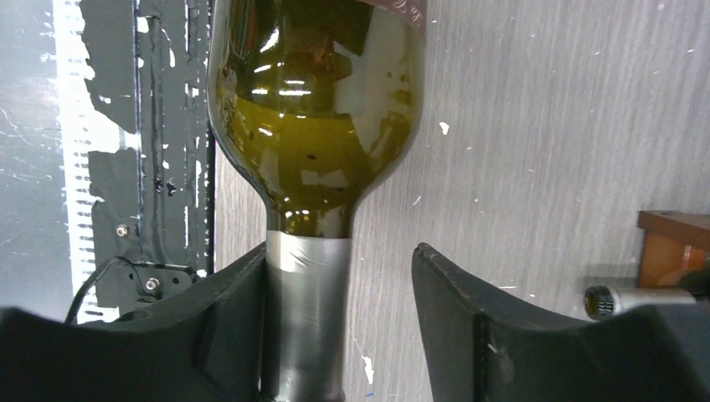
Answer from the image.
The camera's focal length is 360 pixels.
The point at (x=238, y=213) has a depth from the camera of 32 cm.
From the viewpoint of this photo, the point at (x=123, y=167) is 31 cm away.
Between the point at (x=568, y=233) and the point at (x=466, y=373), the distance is 29 cm.
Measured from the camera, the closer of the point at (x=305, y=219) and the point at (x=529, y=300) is the point at (x=305, y=219).
